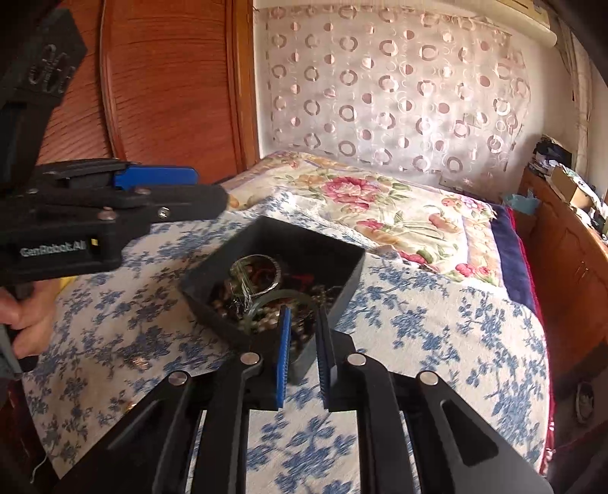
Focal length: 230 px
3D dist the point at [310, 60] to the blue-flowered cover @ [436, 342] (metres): 2.15
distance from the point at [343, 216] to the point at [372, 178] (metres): 0.44
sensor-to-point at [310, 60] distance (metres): 1.46
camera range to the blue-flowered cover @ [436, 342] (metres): 0.19
